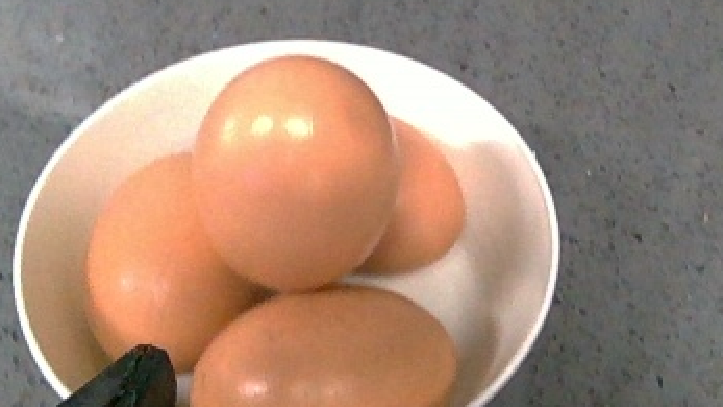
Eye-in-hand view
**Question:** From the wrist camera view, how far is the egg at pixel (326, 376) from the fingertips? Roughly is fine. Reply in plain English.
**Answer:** The separation between the fingertips and the egg at pixel (326, 376) measures 0.07 m.

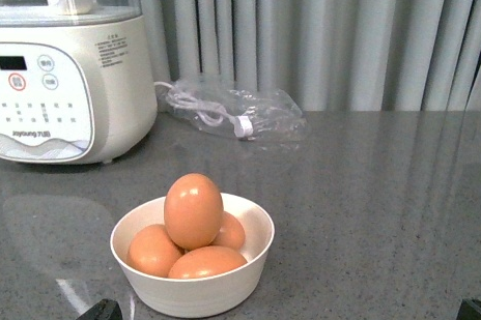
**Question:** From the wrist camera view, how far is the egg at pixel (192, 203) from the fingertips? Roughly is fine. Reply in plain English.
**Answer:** The separation between the fingertips and the egg at pixel (192, 203) measures 0.19 m.

